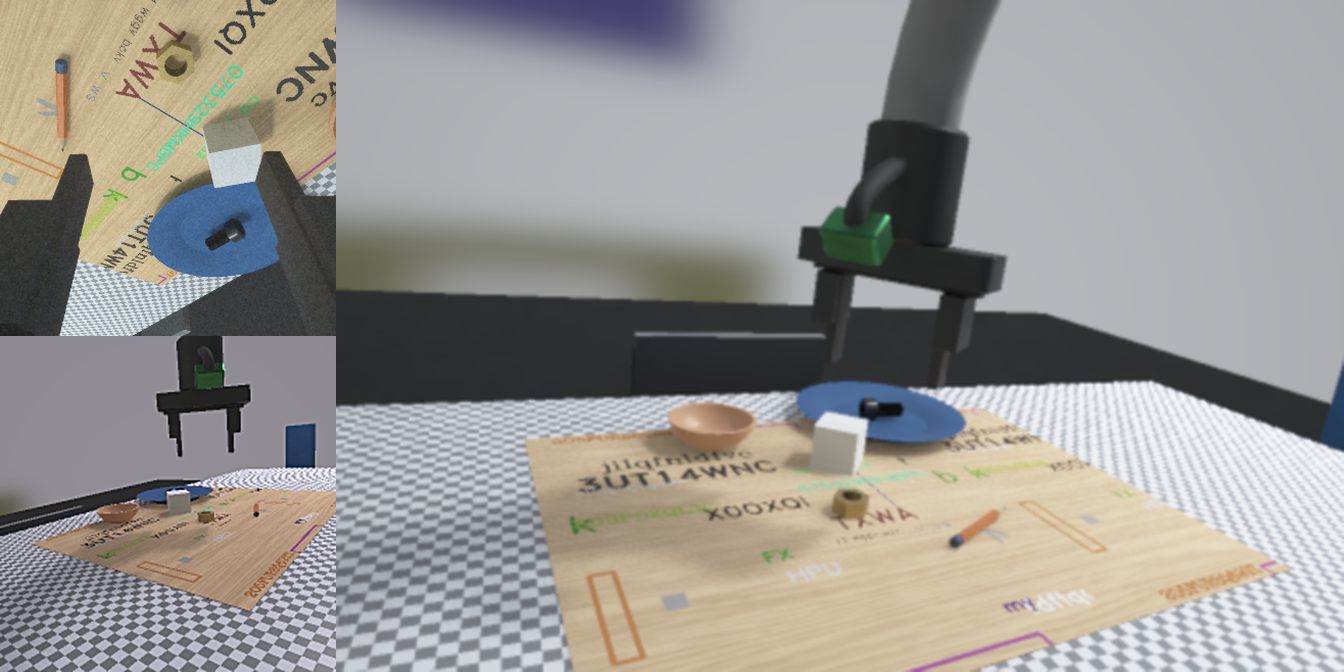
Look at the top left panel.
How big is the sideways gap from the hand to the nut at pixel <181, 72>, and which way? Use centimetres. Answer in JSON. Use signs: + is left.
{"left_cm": -1.0}
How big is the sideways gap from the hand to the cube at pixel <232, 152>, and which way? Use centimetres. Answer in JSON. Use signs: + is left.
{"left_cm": -5.0}
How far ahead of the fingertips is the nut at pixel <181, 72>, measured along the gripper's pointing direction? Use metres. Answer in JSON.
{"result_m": 0.104}
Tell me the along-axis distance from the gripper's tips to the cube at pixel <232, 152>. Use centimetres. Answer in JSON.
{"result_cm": 7.2}
